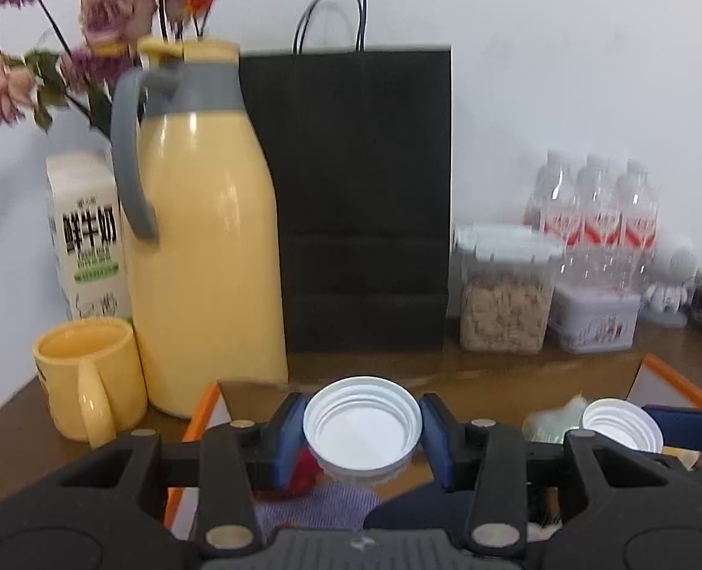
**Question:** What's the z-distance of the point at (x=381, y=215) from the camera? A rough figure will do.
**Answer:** 47 cm

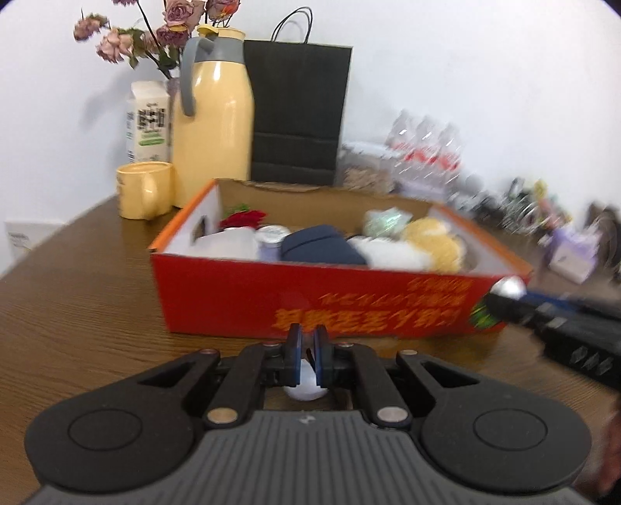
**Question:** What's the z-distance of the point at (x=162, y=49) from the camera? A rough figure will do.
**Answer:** 43 cm

